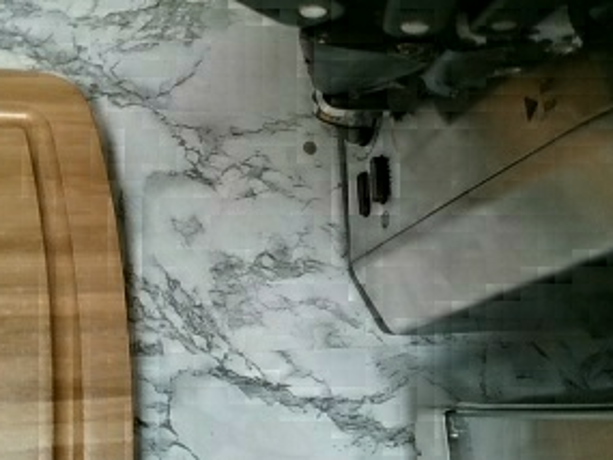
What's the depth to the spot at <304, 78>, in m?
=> The depth is 0.295 m.
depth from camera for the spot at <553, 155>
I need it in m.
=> About 0.144 m.
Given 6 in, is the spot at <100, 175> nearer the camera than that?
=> No
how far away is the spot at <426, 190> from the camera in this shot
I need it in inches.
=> Somewhere near 7.5 in.
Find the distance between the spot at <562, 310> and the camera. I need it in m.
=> Around 0.296 m.
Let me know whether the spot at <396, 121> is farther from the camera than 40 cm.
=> No
